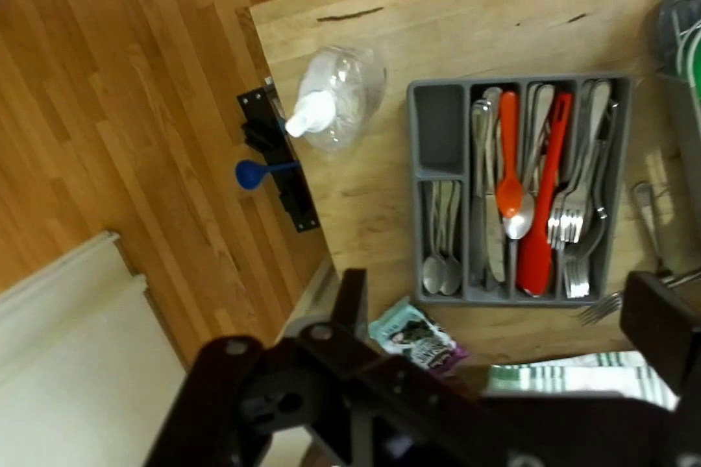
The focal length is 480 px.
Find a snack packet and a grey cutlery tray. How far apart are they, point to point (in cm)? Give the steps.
Snack packet: at (418, 337), depth: about 70.9 cm
Grey cutlery tray: at (437, 175), depth: about 59.9 cm
Gap across the image: about 22.9 cm
Depth gap = 70.9 - 59.9 = 11.0 cm
Total distance = sqrt(gap across the image^2 + depth gap^2) = sqrt(22.9^2 + 11.0^2) = 25.4 cm
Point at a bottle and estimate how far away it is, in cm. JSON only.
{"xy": [357, 91], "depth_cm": 45.8}
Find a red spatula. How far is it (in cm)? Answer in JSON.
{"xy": [536, 259], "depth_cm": 63.0}
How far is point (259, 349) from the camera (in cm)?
10.8
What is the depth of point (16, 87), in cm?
162.0
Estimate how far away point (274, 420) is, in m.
0.113
